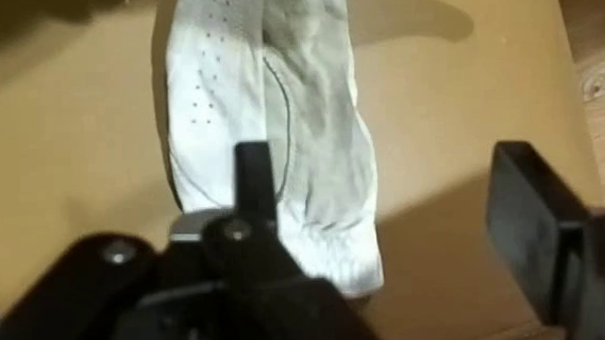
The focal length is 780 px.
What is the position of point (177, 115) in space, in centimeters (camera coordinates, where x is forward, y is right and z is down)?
(29.1, -4.8, -2.1)

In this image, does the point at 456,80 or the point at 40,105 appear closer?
the point at 40,105

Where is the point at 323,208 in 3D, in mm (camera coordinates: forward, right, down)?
(309, 8, 15)

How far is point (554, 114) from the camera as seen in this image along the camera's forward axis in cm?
35.3

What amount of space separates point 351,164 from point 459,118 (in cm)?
5.9

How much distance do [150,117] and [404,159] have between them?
10.7 centimetres

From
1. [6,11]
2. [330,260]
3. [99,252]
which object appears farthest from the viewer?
[330,260]

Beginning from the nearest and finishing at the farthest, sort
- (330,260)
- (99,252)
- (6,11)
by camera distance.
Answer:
(99,252), (6,11), (330,260)

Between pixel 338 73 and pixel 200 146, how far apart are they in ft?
0.194

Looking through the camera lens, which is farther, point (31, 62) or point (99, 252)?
point (31, 62)

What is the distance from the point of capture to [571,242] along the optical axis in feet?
0.448

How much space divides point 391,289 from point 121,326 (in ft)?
0.831

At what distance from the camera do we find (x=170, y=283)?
0.120 metres

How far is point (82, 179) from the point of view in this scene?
300mm

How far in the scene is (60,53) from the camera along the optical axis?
28.6 centimetres

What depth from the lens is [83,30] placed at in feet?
0.938

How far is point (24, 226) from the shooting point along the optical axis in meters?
0.301

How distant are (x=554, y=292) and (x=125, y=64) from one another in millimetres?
196

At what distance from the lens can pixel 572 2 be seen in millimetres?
854

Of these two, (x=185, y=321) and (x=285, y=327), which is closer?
(x=285, y=327)

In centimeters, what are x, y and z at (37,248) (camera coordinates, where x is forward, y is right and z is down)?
(30.4, -10.5, 3.1)

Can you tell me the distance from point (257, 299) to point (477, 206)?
0.259m

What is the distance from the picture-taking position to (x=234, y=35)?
0.283 metres
